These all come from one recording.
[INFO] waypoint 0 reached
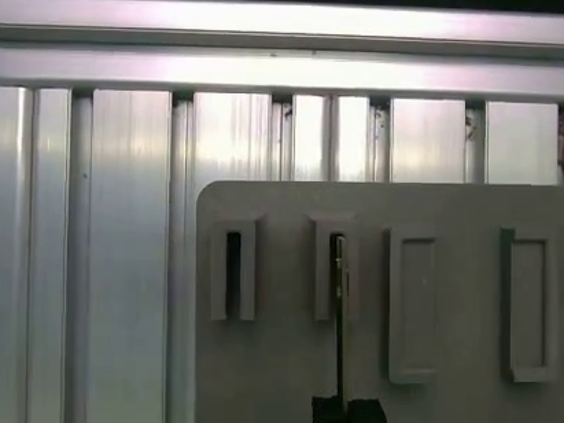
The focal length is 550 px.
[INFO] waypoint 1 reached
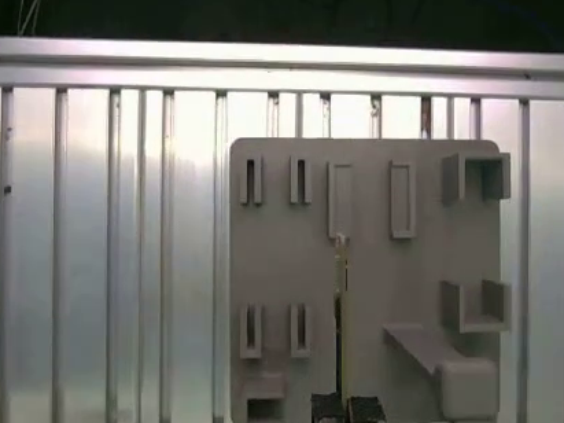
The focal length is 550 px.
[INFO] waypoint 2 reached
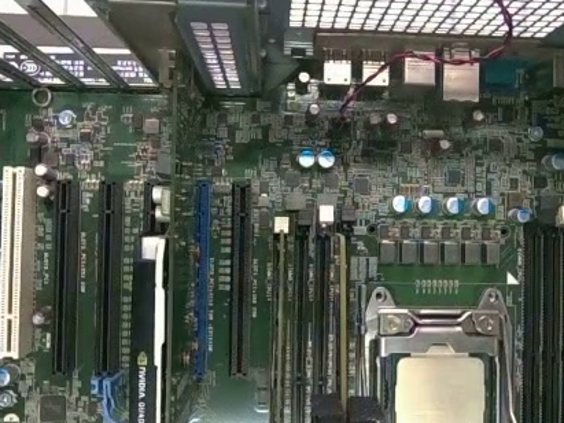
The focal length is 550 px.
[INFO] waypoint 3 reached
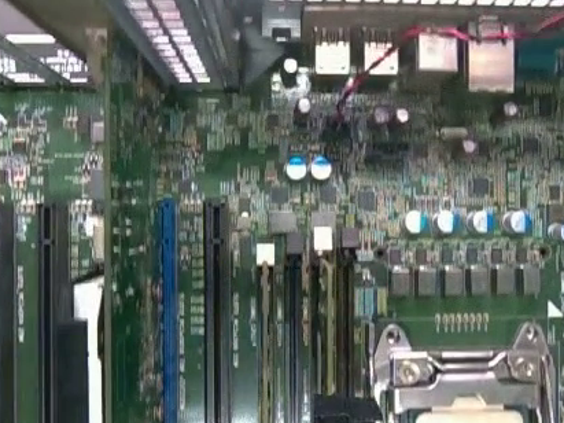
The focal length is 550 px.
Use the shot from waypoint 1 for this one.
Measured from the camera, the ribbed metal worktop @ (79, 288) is 413mm away.
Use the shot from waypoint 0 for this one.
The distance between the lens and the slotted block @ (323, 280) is 194mm.
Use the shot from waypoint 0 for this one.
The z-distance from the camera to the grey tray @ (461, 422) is 210mm.
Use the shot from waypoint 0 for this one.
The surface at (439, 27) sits 220mm from the camera.
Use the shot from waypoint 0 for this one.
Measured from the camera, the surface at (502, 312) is 209mm away.
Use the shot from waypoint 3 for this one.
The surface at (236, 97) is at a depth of 213mm.
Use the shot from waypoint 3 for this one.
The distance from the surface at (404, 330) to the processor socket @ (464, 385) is 31mm.
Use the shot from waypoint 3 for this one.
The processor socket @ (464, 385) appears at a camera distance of 206mm.
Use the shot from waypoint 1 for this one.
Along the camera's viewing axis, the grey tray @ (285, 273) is 409mm out.
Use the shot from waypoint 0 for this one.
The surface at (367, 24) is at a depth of 220mm.
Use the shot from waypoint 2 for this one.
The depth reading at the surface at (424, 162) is 265mm.
